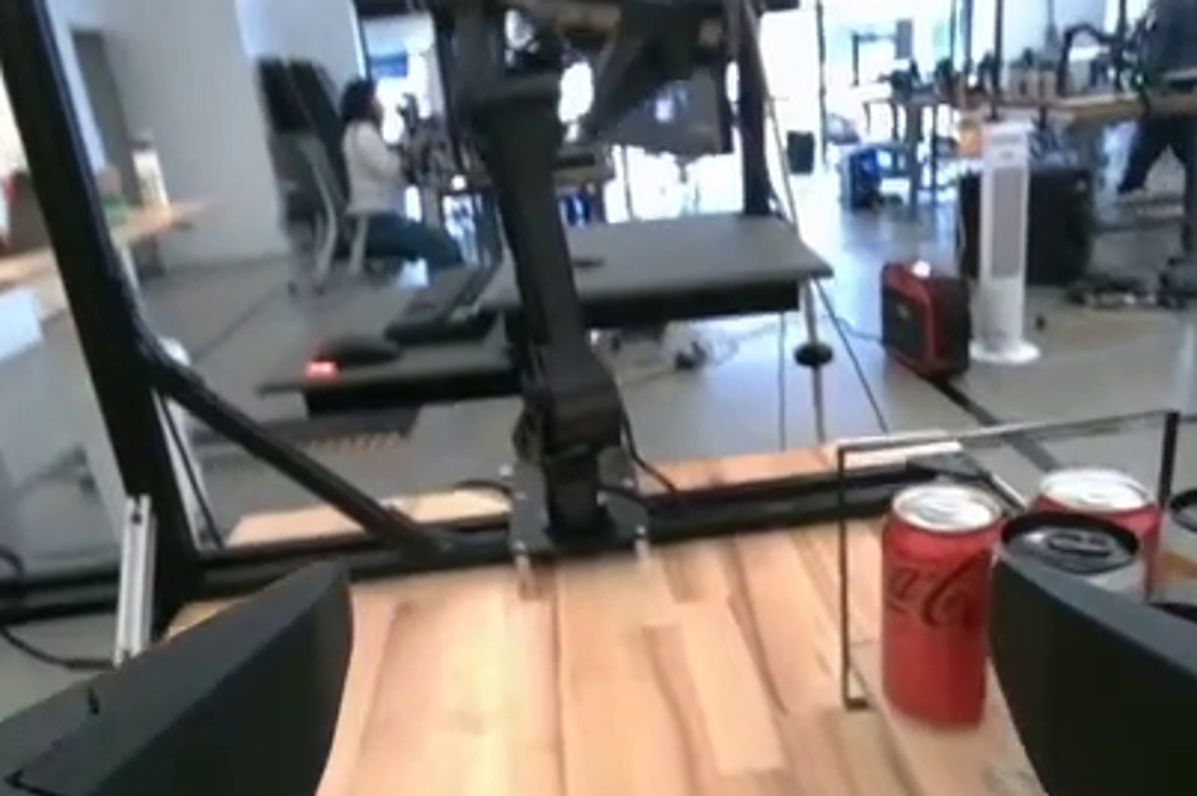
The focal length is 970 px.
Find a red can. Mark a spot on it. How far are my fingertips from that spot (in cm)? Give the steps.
Where the fingertips would meet: pixel (683, 593), depth ≈ 10.9 cm
Red can: pixel (943, 515), depth ≈ 49.7 cm
Ahead = object depth - fingertip depth = 49.7 - 10.9 = 38.8 cm
Right of the fingertips ≈ 17.2 cm
Down from the fingertips ≈ 2.6 cm
Distance = √(ahead² + right² + down²) = √(38.8² + 17.2² + 2.6²) = 42.5 cm
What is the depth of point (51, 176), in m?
0.721
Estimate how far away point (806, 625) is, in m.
0.718
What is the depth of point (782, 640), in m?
0.705
